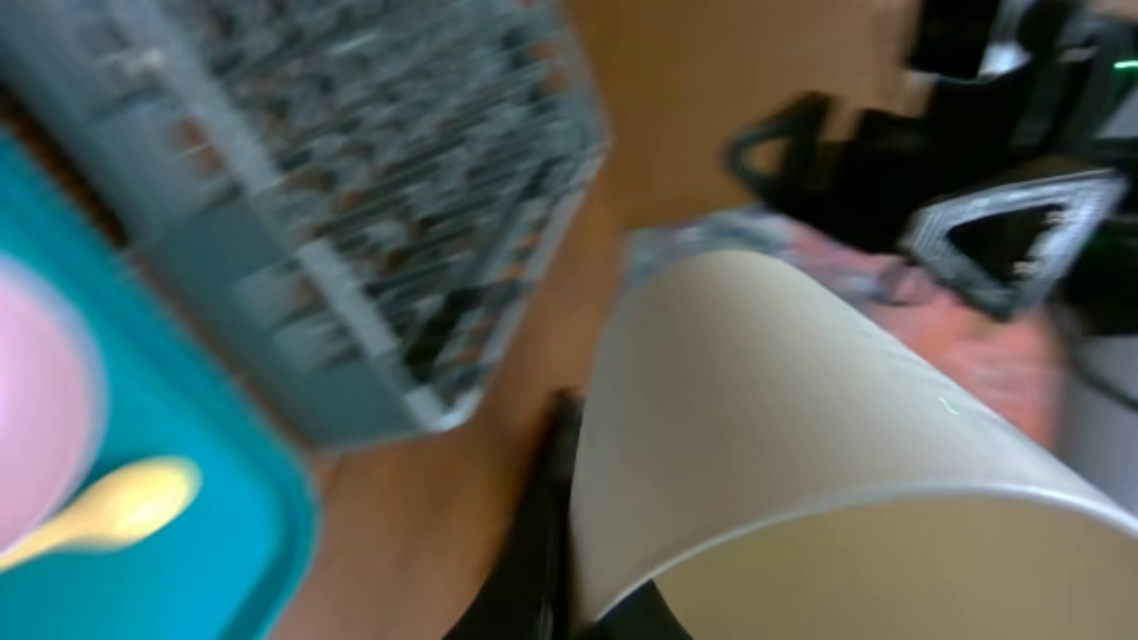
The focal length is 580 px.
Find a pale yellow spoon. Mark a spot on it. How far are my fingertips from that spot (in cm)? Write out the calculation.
Where the fingertips would meet: at (567, 526), depth: about 9.5 cm
Pale yellow spoon: at (139, 496), depth: about 26.4 cm
Ahead = object depth - fingertip depth = 26.4 - 9.5 = 16.9 cm
Right of the fingertips: about -20.0 cm
Down from the fingertips: about 4.7 cm
Distance = sqrt(ahead^2 + right^2 + down^2) = sqrt(16.9^2 + (-20.0)^2 + 4.7^2) = 26.6 cm
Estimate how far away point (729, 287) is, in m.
0.12
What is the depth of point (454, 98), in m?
0.56
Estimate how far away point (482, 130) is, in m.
0.59
